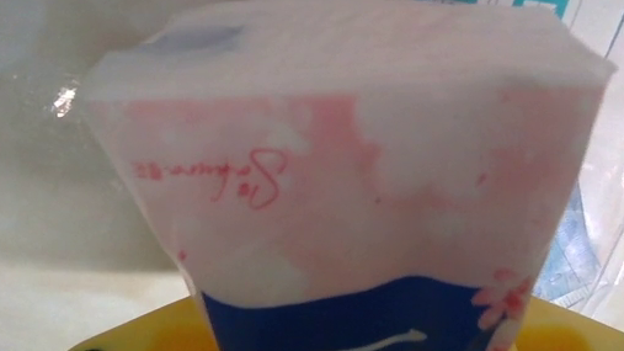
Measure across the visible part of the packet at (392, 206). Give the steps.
Real span ≈ 4.5 cm
Edge pixels: (140, 206), (564, 206)
Apparent span = 564 - 140 = 424 px
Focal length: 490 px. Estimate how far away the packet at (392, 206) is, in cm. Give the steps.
Distance from the camera = focal length * real span / apparent span = 490 * 4.5 / 424 = 5.2 cm
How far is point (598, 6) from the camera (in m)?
0.081
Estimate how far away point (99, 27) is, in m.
0.073
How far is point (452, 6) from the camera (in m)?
0.067
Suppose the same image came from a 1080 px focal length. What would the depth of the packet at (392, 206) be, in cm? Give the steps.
Distance from the camera = focal length * real span / apparent span = 1080 * 4.5 / 424 = 11.5 cm
